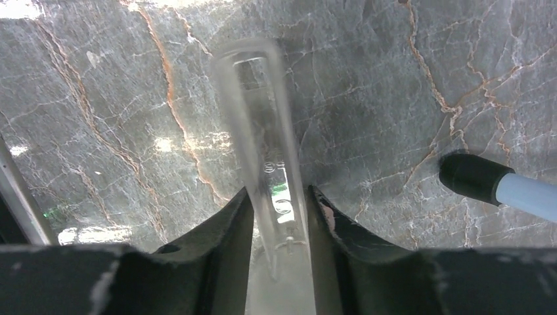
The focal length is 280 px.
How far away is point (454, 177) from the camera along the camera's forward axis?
5.14 inches

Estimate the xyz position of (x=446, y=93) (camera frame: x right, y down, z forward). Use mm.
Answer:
(74, -29, 128)

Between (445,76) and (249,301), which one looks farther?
(249,301)

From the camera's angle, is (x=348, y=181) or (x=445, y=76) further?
(x=348, y=181)

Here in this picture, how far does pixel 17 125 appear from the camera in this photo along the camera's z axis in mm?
134

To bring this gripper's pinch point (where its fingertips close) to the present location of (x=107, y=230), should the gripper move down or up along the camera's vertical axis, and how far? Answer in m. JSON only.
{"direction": "down", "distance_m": 0.023}

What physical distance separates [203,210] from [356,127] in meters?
0.092

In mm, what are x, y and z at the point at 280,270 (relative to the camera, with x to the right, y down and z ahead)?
(-1, 71, 179)

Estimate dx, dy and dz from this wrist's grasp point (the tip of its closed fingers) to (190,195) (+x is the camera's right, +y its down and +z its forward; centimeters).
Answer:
(-4.8, 0.1, 0.3)

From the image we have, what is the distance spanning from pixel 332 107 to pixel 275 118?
27 millimetres

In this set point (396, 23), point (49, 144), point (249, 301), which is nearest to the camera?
point (396, 23)

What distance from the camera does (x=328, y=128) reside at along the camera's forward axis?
136mm

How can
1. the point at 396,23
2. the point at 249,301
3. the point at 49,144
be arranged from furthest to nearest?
the point at 249,301 > the point at 49,144 > the point at 396,23

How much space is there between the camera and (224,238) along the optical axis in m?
0.085

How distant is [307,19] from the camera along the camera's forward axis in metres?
0.115

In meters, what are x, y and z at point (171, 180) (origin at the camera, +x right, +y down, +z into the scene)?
(-0.058, 0.012, 0.148)

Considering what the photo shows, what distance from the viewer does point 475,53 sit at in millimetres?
120

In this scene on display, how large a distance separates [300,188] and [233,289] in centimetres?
6.7

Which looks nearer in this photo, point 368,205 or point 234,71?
point 234,71

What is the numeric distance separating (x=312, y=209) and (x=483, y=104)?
93 millimetres

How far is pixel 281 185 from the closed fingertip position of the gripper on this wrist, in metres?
0.005

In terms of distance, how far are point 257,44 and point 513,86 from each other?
4.57 inches

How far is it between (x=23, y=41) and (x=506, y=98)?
21.2 centimetres

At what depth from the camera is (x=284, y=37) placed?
11.8 centimetres

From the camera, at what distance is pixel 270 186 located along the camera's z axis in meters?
0.151

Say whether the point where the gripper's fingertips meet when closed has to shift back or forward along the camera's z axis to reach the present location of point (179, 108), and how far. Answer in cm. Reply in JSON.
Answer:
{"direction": "back", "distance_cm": 1.8}

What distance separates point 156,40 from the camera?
118 mm
